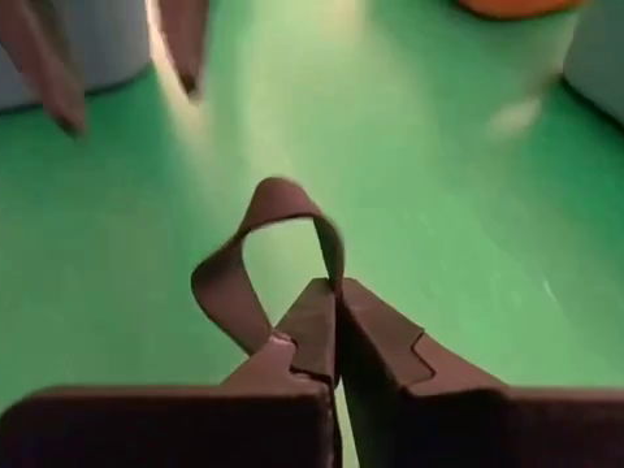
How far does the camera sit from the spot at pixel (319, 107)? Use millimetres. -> 325 mm
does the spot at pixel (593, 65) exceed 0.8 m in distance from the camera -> No
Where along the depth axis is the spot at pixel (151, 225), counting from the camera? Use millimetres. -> 249 mm
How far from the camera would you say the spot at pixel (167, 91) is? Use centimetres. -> 32.9 cm
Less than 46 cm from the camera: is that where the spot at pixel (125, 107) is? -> Yes
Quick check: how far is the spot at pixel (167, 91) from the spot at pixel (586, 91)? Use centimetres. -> 33.0 cm
